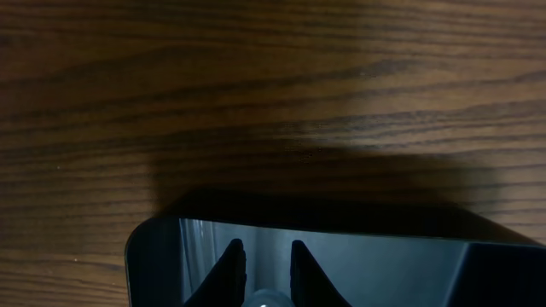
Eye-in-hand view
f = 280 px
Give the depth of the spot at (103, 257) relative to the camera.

161 mm.

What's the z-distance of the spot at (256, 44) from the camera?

127 mm.

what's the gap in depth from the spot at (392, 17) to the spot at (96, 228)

31 mm.

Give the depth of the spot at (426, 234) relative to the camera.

113 mm.

